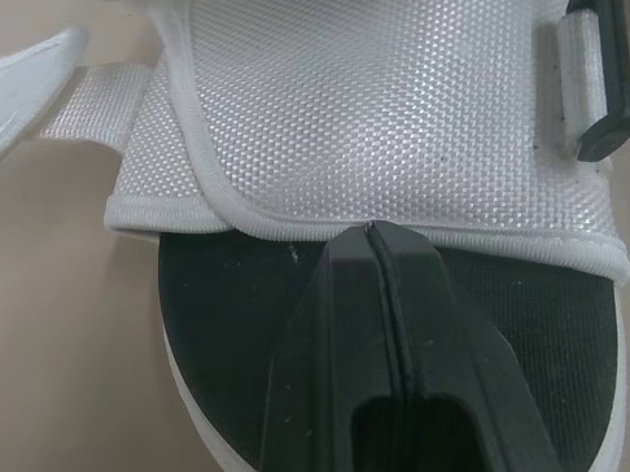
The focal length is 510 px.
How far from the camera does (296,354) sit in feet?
0.205

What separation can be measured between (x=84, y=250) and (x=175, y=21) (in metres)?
0.071

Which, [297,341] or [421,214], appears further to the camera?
[421,214]

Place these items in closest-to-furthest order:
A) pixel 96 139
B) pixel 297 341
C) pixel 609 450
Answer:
1. pixel 297 341
2. pixel 609 450
3. pixel 96 139

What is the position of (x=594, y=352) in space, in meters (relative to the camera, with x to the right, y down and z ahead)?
(0.050, 0.021, 0.089)

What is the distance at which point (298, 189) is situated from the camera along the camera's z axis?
0.103 metres

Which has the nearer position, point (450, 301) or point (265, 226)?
point (450, 301)

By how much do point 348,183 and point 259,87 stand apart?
0.106 ft

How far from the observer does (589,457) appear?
84mm

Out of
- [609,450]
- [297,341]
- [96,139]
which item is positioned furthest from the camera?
[96,139]

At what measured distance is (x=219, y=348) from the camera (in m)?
0.105

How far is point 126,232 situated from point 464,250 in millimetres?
78

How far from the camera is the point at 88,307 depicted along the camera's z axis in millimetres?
141

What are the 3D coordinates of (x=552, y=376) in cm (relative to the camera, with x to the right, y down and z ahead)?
(4.1, 2.4, 8.7)

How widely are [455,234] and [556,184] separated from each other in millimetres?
22

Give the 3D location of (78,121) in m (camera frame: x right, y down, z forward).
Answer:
(-0.062, -0.030, 0.133)

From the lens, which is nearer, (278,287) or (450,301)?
(450,301)

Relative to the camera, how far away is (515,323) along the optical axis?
0.090m

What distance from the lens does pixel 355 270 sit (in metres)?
0.070

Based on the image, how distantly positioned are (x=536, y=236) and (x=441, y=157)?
23 mm

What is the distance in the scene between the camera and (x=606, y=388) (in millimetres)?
88

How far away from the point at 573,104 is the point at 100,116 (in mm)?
114

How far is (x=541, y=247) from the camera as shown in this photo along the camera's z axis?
92 mm
